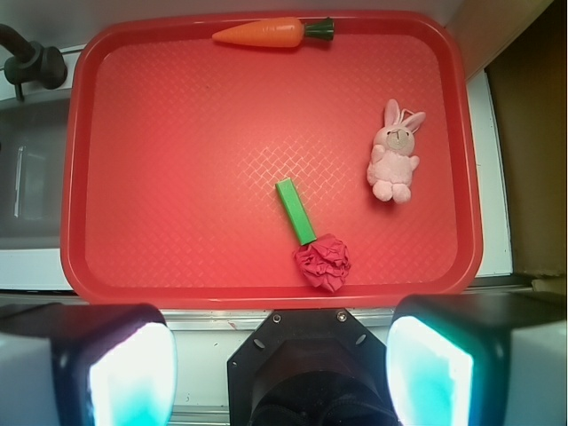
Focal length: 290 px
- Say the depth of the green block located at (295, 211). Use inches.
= 11
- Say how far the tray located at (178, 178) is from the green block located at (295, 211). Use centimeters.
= 13
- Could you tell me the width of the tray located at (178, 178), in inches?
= 11
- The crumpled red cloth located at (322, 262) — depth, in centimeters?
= 26
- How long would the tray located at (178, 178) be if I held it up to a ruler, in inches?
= 17
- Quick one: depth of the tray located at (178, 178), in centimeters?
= 31
